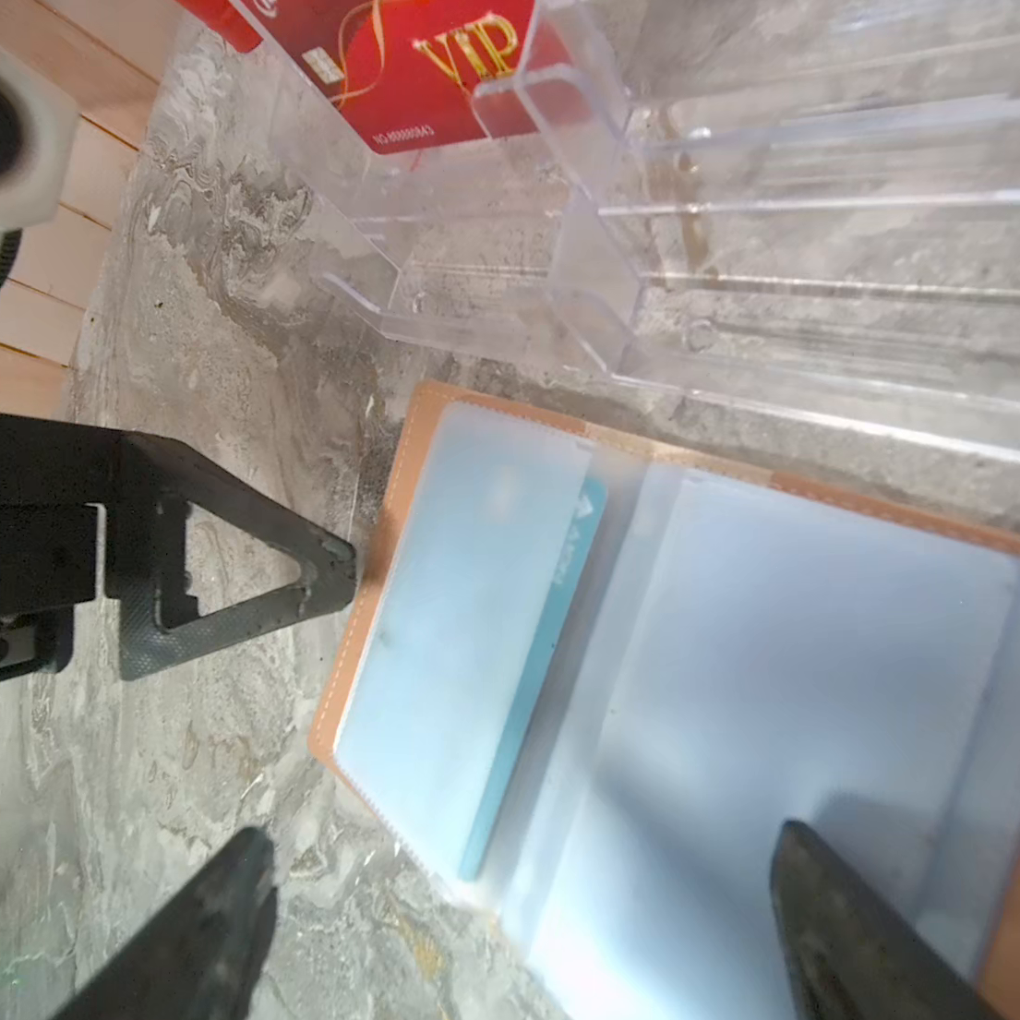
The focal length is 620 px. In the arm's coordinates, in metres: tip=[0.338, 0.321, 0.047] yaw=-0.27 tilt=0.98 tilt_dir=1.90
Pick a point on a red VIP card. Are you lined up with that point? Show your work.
Red VIP card: pixel (399, 34)
Going straight down, the gripper lands at: (622, 837)
Error right in the image ≈ -0.022 m
Error up in the image ≈ 0.155 m
Image right, in the arm's axes = (cos(yaw), sin(yaw)) = (cos(-0.27), sin(-0.27)) = (0.964, -0.267)
Image up, in the arm's axes = (-sin(yaw), cos(yaw)) = (0.267, 0.964)
Move = error right × image right + error up × image up = -0.022 × (0.964, -0.267) + 0.155 × (0.267, 0.964) = (0.020, 0.155) m
Goal = tip + move = (0.338, 0.321) + (0.020, 0.155) = (0.358, 0.476) m
Length of the move = √(0.020² + 0.155²) = 0.156 m
Lined up (within 0.02 m)? 0.156 ≥ 0.02, so no
